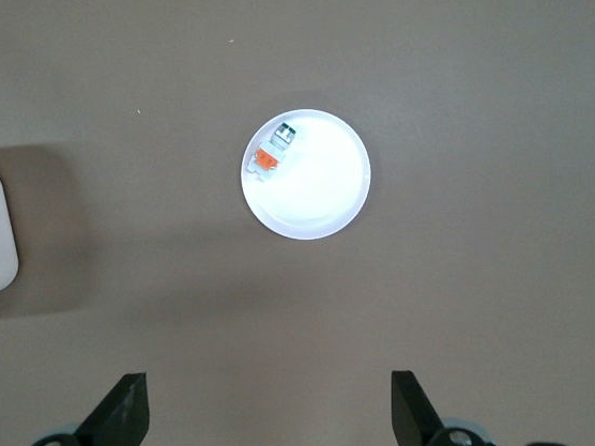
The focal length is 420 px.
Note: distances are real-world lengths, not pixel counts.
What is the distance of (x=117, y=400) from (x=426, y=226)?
54.8cm

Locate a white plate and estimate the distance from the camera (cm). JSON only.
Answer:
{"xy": [322, 195], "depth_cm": 60.6}

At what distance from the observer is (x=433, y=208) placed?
0.61 meters

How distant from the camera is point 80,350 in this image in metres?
0.65

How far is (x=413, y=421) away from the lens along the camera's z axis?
0.386 feet

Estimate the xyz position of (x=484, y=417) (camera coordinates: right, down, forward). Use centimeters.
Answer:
(29.7, 31.0, 64.9)

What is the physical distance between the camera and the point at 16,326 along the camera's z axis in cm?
64.4

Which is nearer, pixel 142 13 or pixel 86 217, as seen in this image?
pixel 142 13

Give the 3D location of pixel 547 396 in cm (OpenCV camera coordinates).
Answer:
(39.4, 27.3, 64.3)

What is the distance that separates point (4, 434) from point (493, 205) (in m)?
0.86

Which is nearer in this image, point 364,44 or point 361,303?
point 364,44

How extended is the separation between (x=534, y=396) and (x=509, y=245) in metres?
0.25

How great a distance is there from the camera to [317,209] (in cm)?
60.9

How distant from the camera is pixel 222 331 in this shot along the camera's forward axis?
0.64 meters

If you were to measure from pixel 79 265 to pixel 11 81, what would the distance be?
0.934ft

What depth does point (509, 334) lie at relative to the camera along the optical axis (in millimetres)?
631

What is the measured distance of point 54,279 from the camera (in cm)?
63.3
